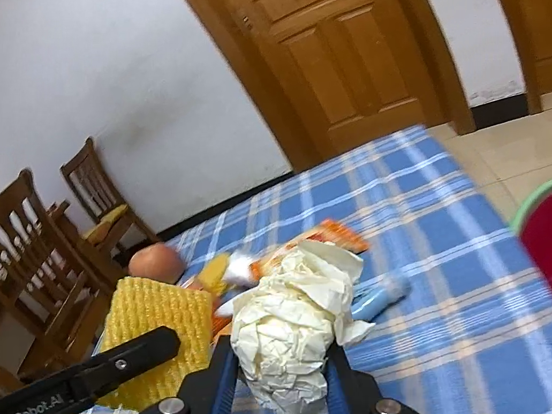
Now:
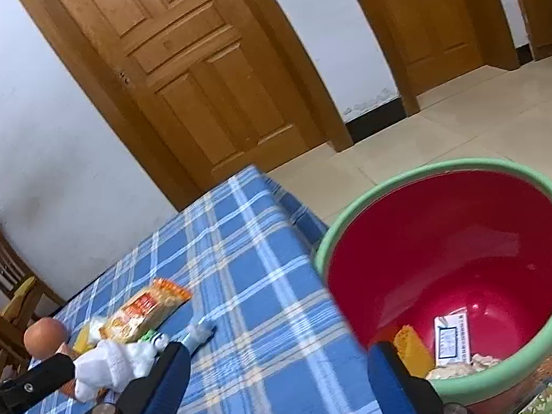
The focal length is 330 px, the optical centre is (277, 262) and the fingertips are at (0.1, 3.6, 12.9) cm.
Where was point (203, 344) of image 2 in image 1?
[393, 303]
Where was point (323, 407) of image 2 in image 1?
[542, 393]
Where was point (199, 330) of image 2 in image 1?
[396, 286]
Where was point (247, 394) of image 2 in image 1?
[458, 368]
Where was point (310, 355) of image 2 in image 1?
[528, 335]
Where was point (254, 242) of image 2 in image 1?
[446, 203]
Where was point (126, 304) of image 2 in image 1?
[290, 242]
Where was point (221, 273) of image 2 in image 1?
[407, 229]
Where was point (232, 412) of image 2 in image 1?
[439, 387]
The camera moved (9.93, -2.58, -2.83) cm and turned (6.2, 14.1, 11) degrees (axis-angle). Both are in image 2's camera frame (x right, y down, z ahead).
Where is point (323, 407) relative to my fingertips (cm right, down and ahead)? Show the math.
In image 1: (542, 393)
Lens distortion: too large to triangulate
Depth by eye ≈ 18.3 cm
Right of the camera ≈ 2.8 cm
Down from the camera ≈ 8.7 cm
Offset = (right, down, depth) - fingertips = (2.8, 8.7, 18.3) - (0.1, 3.6, 12.9) = (2.7, 5.1, 5.4) cm
Would closing now pinch that exact spot? no
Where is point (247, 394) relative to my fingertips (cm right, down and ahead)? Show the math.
In image 1: (458, 368)
Lens distortion: too large to triangulate
Depth by eye ≈ 21.8 cm
Right of the camera ≈ -2.1 cm
Down from the camera ≈ 9.2 cm
Offset = (right, down, depth) - fingertips = (-2.1, 9.2, 21.8) - (0.1, 3.6, 12.9) = (-2.2, 5.6, 8.9) cm
Would closing now pinch that exact spot? no
